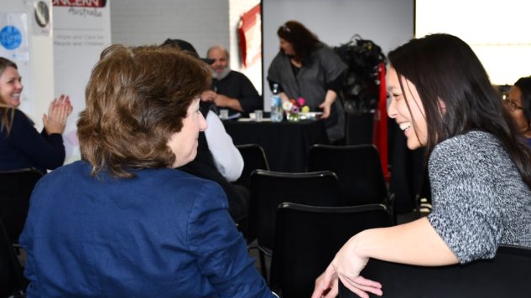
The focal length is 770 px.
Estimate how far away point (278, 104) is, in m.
5.95
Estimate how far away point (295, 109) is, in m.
6.13
